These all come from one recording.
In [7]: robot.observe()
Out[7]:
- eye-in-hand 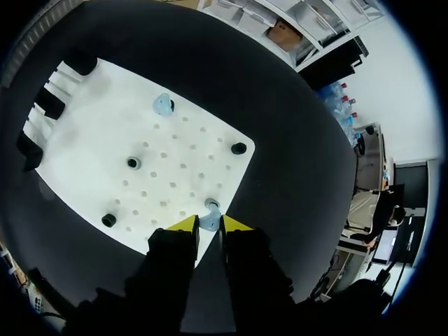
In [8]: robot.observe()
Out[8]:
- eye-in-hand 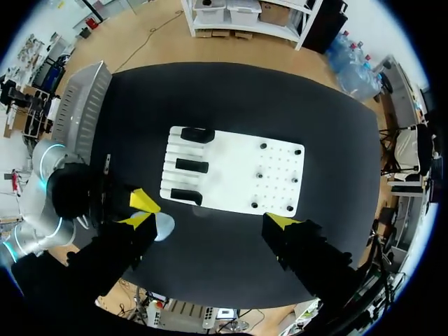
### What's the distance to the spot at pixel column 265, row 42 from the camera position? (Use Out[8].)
Somewhere near 1090 mm.

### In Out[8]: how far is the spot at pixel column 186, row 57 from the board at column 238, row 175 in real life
1395 mm or so.

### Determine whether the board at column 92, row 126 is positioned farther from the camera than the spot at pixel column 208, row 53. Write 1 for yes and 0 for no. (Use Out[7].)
0

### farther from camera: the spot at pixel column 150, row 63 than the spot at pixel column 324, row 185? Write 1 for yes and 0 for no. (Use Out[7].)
0

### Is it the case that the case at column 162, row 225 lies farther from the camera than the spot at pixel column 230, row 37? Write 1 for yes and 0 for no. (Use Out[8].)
0

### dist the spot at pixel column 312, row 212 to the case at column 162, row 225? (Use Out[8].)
I'd say 313 mm.

